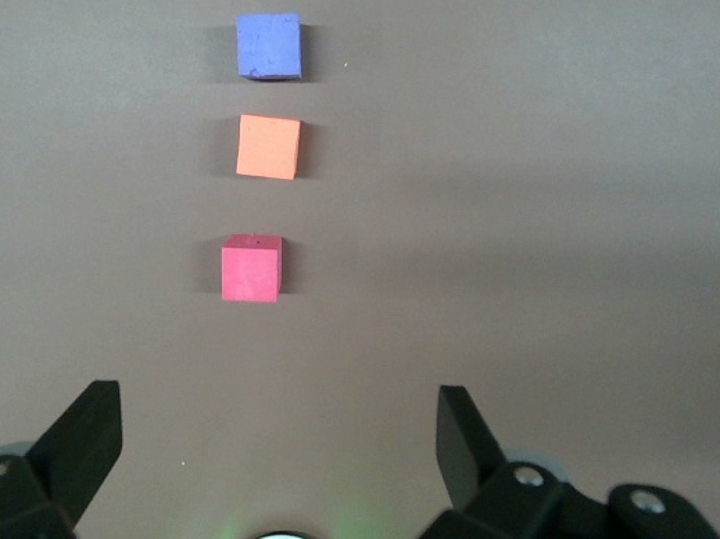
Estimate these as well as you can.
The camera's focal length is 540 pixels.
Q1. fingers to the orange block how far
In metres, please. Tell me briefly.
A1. Estimated at 0.407 m.

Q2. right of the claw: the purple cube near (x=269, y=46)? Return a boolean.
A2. false

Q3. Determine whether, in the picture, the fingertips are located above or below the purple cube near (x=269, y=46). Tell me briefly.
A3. The fingertips appear below the purple cube near (x=269, y=46) in the picture.

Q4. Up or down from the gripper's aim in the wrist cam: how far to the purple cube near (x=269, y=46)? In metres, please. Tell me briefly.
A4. That's 0.194 m up, gripper frame.

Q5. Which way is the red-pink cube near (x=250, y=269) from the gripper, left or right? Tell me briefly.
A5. Pretty sure it's left.

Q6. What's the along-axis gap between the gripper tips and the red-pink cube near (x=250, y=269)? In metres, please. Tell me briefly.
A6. 0.408 m ahead.

